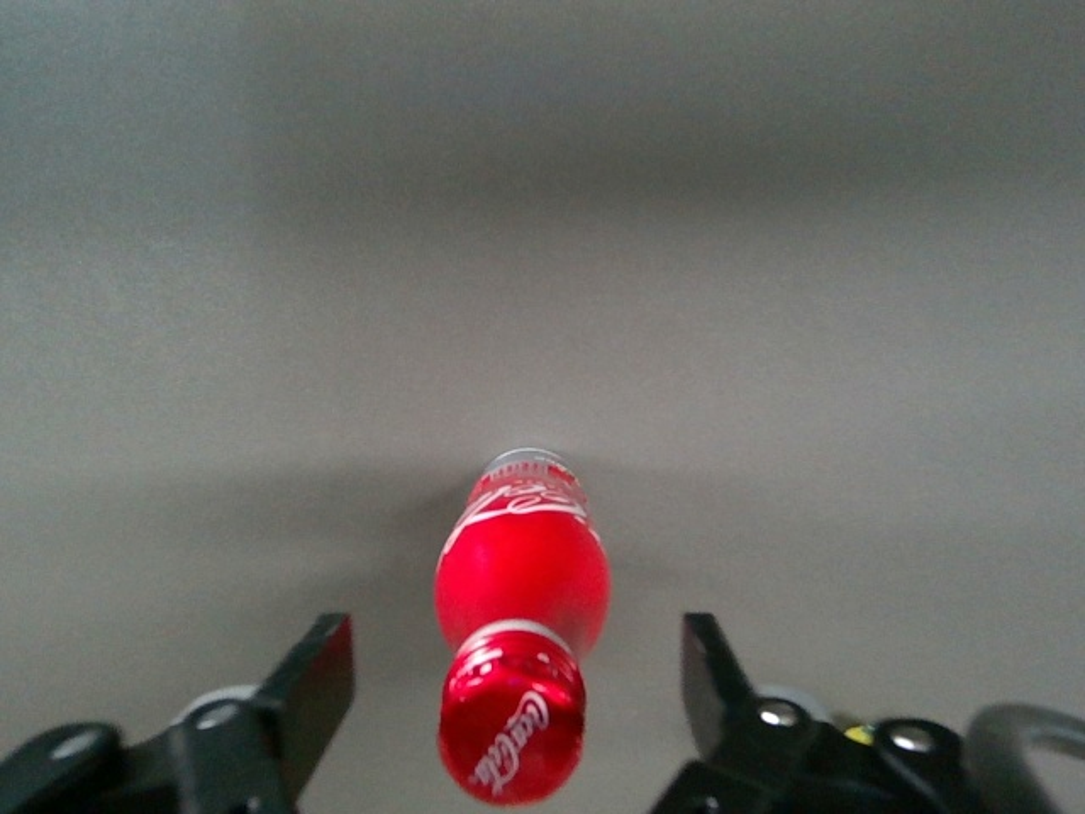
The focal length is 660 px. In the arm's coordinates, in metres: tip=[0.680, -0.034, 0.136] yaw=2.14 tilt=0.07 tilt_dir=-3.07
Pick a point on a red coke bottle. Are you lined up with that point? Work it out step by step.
Red coke bottle: at (521, 592)
Where the gripper would land: (509, 632)
Error right in the picture ≈ 0.003 m
Error up in the picture ≈ 0.011 m
Picture right, in the arm's axes = (cos(yaw), sin(yaw)) = (cos(2.14), sin(2.14)) = (-0.539, 0.842)
Picture up, in the arm's axes = (-sin(yaw), cos(yaw)) = (-0.842, -0.539)
Move = error right × picture right + error up × picture up = 0.003 × (-0.539, 0.842) + 0.011 × (-0.842, -0.539) = (-0.011, -0.003) m
Goal = tip + move = (0.680, -0.034) + (-0.011, -0.003) = (0.669, -0.037) m
Length of the move = √((-0.011)² + (-0.003)²) = 0.011 m
Lined up (within 0.02 m)? 0.011 < 0.02, so yes
